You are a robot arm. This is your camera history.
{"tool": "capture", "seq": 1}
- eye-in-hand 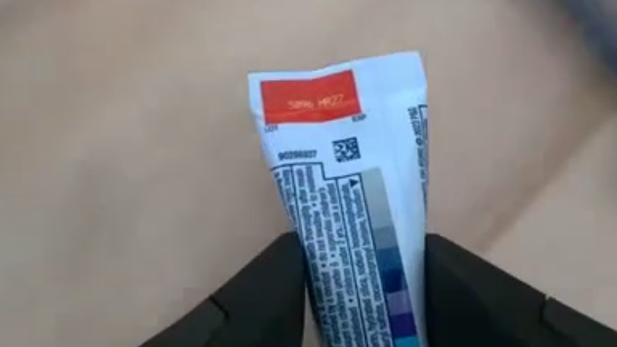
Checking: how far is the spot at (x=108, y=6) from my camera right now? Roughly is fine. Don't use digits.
fourteen centimetres
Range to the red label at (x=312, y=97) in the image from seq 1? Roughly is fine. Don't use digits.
ten centimetres
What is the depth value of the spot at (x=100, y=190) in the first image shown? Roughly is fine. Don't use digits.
thirteen centimetres
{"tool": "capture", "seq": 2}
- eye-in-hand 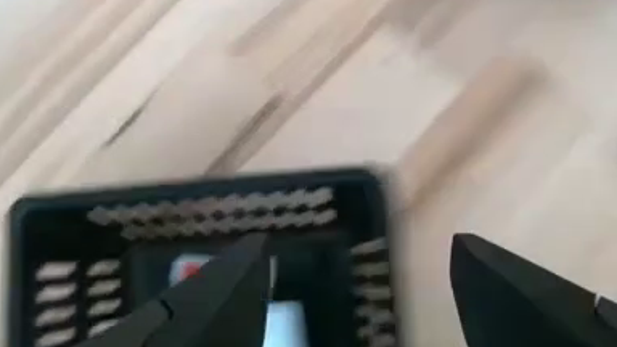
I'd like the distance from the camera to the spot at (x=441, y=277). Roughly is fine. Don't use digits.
nineteen centimetres
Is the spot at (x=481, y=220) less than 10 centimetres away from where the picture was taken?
no
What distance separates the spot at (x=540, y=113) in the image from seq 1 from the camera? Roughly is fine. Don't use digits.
fourteen centimetres
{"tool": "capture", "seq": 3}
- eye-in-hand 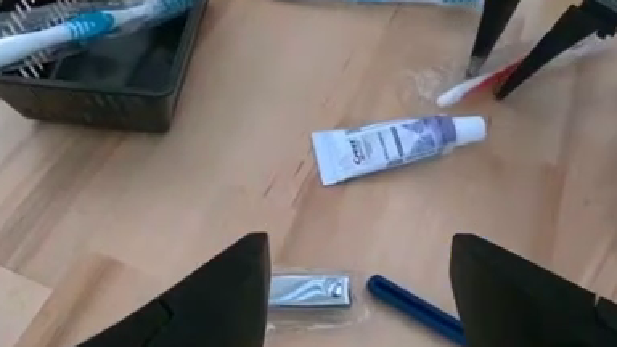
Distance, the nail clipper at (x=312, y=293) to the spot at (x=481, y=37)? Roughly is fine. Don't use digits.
twenty centimetres
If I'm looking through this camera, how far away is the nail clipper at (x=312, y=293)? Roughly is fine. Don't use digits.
twenty-five centimetres
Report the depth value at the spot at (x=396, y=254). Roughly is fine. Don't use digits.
twenty-eight centimetres
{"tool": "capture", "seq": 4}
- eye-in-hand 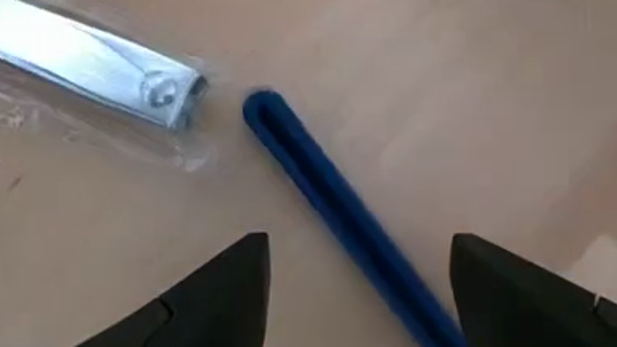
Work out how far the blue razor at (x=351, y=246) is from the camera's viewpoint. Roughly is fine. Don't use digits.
twelve centimetres
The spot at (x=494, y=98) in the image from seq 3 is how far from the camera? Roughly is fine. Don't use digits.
thirty-four centimetres
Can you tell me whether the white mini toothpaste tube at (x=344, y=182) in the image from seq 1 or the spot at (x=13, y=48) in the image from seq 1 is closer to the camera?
the white mini toothpaste tube at (x=344, y=182) in the image from seq 1
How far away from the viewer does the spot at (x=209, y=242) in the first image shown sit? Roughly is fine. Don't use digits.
thirteen centimetres
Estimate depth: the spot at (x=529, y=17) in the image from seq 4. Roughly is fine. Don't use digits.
fourteen centimetres
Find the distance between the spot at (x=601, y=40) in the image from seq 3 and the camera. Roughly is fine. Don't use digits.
thirty-eight centimetres
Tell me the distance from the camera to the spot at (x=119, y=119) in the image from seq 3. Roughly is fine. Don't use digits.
twenty-nine centimetres
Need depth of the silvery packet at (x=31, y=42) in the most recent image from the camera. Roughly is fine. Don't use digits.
eleven centimetres
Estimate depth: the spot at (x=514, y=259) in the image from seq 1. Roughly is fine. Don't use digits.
thirteen centimetres
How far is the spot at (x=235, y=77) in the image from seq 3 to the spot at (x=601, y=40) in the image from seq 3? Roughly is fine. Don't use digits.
twenty-seven centimetres
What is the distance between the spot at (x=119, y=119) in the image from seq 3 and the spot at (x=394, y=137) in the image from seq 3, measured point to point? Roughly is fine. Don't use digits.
sixteen centimetres
